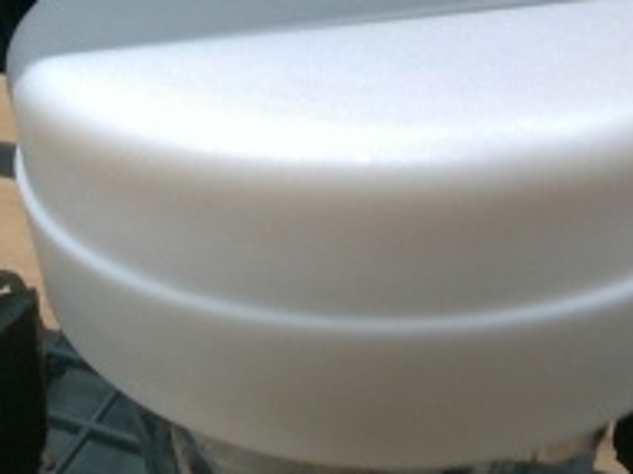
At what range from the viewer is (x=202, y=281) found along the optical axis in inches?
2.16

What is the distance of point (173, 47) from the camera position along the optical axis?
2.59 inches

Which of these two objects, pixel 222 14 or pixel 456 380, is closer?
pixel 456 380

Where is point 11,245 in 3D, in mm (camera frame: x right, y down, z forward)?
(-140, 4, 320)

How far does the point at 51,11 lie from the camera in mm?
77

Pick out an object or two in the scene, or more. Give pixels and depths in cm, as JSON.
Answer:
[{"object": "white lid", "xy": [393, 185], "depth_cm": 5.1}]

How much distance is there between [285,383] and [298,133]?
0.018 meters

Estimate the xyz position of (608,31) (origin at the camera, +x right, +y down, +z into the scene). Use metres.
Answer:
(0.025, -0.018, 0.066)

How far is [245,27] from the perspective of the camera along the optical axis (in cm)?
6.9

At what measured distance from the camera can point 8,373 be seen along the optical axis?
0.076 metres

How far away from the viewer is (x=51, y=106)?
6.1 cm

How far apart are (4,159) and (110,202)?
14.3 cm

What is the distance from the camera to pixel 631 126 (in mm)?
54

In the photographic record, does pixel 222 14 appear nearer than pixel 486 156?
No

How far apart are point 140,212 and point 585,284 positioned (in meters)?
0.035

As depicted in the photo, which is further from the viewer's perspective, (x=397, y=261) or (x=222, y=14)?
(x=222, y=14)

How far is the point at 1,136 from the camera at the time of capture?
411mm
